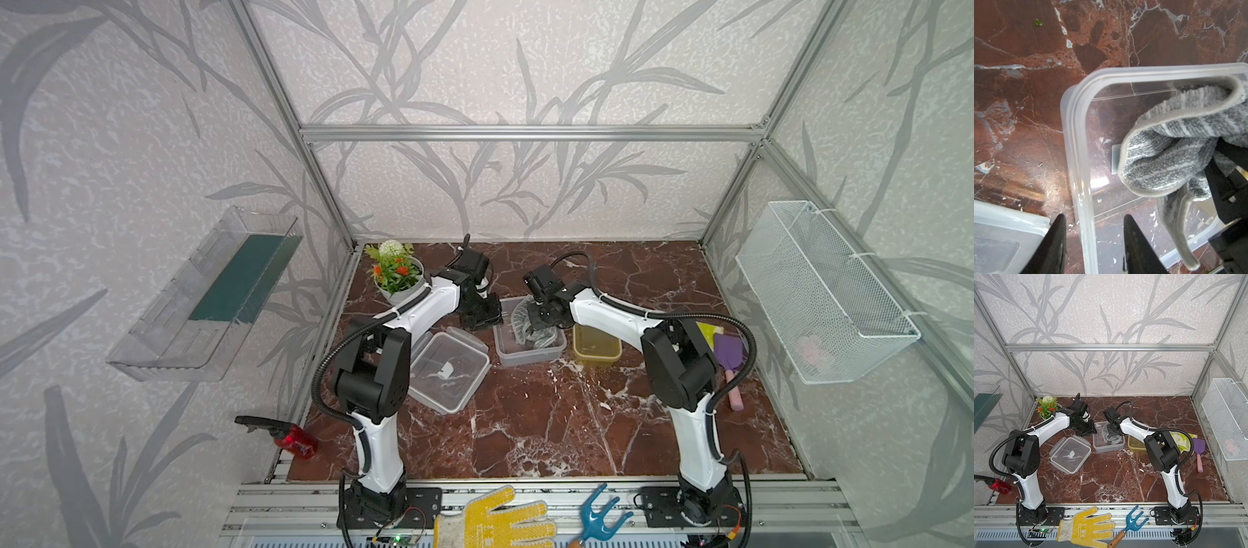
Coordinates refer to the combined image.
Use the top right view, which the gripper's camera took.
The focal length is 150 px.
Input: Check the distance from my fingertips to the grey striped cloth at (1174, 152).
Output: 8.5 centimeters
